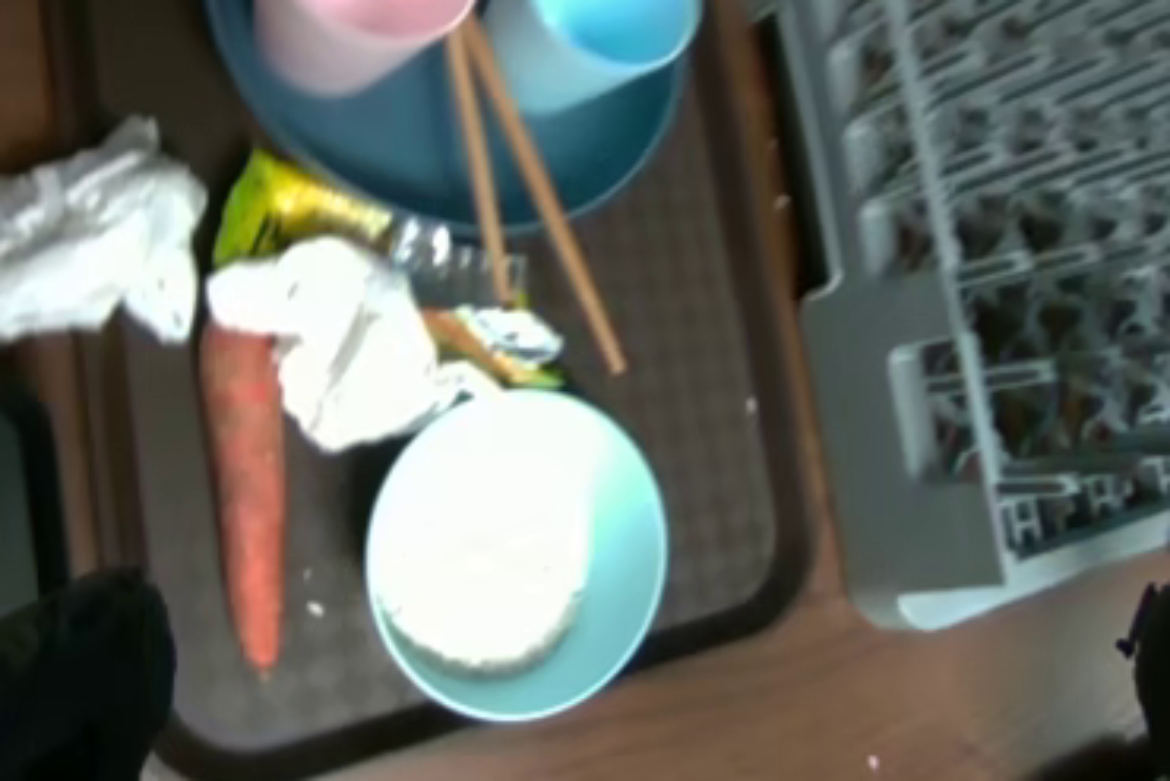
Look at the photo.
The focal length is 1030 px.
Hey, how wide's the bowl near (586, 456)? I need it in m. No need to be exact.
0.12 meters

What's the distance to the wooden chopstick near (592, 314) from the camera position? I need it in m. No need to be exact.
Roughly 0.39 meters.

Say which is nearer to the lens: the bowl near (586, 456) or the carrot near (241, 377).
The carrot, I think.

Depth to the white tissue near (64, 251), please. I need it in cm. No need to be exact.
33 centimeters.

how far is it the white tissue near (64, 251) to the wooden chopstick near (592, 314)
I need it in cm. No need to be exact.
They're about 18 centimeters apart.

